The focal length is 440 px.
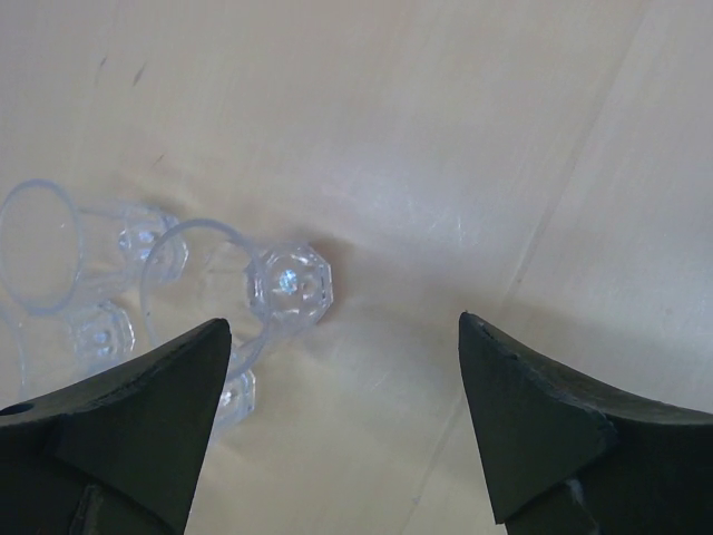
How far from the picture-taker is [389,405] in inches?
8.46

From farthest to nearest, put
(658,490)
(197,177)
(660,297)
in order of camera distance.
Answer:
(197,177)
(660,297)
(658,490)

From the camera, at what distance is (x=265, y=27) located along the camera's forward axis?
0.229 m

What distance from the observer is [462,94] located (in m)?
0.192

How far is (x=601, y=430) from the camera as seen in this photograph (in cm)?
6.2

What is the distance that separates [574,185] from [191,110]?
206 mm

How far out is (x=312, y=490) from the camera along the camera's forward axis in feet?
0.772

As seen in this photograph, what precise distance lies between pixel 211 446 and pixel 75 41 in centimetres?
27.4

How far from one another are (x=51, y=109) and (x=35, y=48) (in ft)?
0.149

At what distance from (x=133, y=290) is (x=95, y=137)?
4.07 inches

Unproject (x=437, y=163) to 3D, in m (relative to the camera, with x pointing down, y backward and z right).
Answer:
(-0.048, -0.198, 0.035)

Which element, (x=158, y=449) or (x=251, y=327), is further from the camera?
(x=251, y=327)

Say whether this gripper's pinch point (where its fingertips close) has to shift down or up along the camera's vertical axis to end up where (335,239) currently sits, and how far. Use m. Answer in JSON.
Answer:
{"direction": "up", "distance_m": 0.035}

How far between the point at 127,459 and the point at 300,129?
7.03 inches

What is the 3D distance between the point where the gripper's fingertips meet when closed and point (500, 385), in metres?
0.060

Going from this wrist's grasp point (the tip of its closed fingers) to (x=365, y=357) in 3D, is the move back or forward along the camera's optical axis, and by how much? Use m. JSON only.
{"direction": "forward", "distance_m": 0.069}

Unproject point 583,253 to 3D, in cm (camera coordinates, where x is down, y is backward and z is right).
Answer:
(-0.7, -17.7, 9.1)

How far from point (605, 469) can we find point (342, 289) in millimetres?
166

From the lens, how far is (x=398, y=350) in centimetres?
21.1

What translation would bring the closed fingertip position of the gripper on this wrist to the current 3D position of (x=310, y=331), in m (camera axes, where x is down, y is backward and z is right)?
(0.012, -0.081, -0.020)

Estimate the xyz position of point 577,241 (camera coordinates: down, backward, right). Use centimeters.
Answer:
(-1.2, -17.8, 8.9)

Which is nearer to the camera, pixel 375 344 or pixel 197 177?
pixel 375 344

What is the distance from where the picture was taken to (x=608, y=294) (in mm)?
175

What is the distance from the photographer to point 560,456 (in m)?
0.074

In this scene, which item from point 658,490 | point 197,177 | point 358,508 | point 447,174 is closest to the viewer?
point 658,490

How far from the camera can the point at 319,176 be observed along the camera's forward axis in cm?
22.2

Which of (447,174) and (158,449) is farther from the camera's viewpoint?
(447,174)
